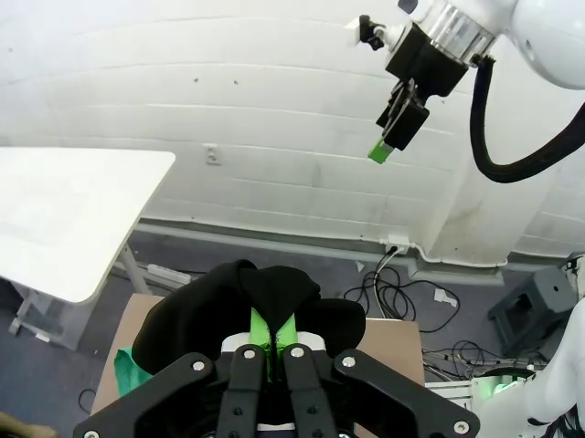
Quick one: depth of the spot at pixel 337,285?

Depth: 174.5 cm.

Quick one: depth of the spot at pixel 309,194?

Depth: 168.2 cm.

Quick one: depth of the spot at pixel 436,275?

Depth: 180.3 cm.

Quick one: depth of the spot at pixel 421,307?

Depth: 164.7 cm.

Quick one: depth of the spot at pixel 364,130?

Depth: 138.8 cm.

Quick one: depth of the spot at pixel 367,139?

Depth: 141.4 cm.

